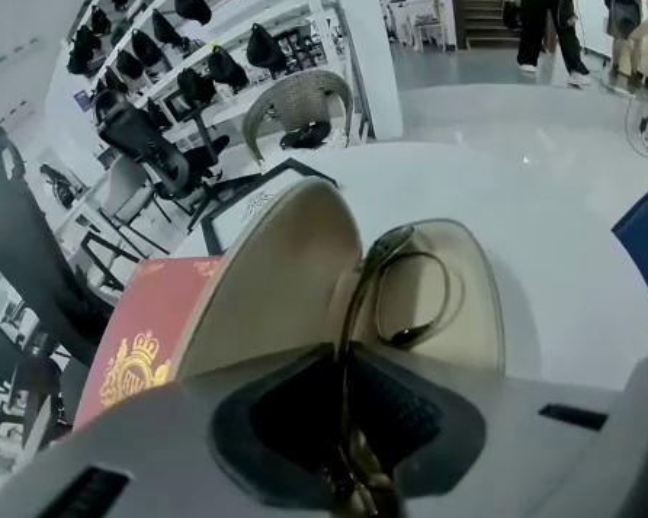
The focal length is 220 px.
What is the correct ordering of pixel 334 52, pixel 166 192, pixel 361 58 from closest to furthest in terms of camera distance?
pixel 334 52, pixel 361 58, pixel 166 192

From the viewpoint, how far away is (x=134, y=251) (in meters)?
1.842

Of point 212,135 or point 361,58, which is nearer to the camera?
point 361,58

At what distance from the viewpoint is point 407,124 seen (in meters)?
1.486

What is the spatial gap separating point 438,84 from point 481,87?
32.7 cm

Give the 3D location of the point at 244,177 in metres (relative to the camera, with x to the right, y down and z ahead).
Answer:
(-0.629, -0.631, 1.602)

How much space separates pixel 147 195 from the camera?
1436 millimetres

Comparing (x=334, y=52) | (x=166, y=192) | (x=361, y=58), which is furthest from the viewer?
(x=166, y=192)

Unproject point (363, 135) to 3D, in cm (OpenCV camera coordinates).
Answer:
(31.2, -97.8, 155.3)

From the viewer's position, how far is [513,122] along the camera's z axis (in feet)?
3.838

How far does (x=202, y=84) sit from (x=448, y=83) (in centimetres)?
168.6

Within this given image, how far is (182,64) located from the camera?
887 millimetres

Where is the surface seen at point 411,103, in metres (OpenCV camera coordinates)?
(0.654, -1.161, 1.329)

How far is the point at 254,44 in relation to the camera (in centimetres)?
72.7

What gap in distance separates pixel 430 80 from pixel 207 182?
2075mm

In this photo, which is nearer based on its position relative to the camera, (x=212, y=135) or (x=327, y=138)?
(x=327, y=138)

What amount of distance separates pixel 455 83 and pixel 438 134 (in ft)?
1.380

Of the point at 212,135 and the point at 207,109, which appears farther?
the point at 212,135

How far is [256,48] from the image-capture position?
0.742 m

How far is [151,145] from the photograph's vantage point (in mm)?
1042

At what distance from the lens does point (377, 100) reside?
1325 mm

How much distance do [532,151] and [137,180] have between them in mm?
2776

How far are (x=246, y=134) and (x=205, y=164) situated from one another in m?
0.599
